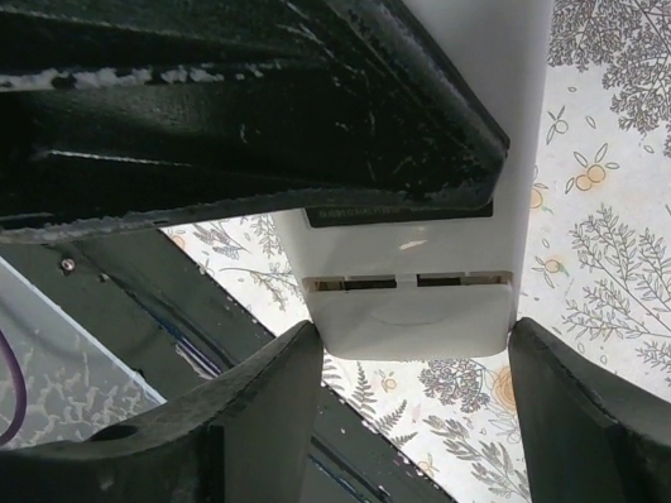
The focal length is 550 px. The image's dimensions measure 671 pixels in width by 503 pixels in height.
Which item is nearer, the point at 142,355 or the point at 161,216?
the point at 161,216

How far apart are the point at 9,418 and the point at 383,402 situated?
361mm

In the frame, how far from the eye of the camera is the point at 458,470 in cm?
38.2

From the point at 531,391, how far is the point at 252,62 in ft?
0.29

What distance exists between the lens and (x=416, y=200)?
0.09 metres

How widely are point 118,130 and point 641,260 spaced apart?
282 millimetres

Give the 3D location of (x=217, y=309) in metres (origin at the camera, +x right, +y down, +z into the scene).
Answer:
(-0.081, 0.041, 0.401)

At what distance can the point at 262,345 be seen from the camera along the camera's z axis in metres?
0.40

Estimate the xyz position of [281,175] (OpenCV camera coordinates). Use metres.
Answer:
(-0.008, -0.012, 0.088)

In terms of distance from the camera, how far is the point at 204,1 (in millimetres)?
70

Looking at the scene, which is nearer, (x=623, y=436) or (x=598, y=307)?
(x=623, y=436)

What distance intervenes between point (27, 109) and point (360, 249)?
6.3cm

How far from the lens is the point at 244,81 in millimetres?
77

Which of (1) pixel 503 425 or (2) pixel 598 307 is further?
(1) pixel 503 425

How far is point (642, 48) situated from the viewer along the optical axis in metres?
0.24

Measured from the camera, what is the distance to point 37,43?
70mm

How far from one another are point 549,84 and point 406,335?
0.19m

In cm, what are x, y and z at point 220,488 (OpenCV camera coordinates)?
(-1.5, 3.2, 7.7)

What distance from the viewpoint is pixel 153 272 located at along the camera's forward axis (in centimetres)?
40.7

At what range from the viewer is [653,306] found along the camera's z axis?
288 millimetres

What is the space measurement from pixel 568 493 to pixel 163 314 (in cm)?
37.0

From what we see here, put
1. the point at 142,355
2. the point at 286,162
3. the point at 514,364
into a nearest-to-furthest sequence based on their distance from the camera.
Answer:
the point at 286,162 → the point at 514,364 → the point at 142,355

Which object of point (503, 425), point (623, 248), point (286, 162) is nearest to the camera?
point (286, 162)
